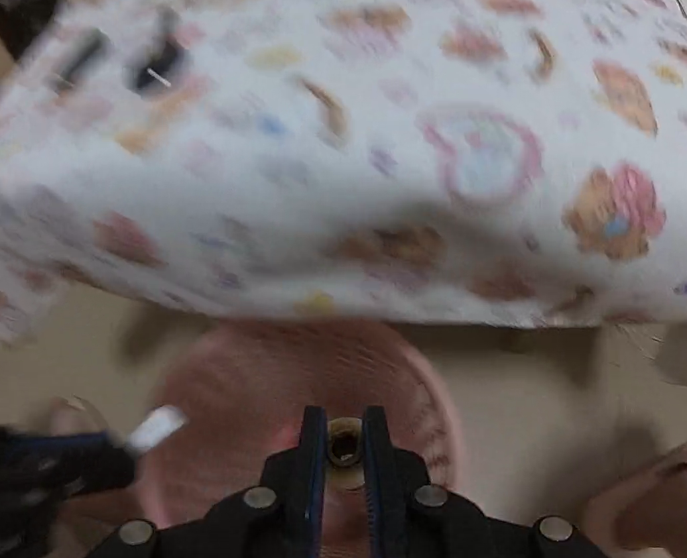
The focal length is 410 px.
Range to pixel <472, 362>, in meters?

0.489m.

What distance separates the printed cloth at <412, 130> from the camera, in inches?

4.2in.

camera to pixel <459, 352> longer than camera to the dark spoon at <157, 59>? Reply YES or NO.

YES.

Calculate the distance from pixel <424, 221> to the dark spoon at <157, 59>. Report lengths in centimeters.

15.6cm.

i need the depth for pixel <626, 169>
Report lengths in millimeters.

92mm.

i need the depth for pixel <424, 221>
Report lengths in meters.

0.108m.

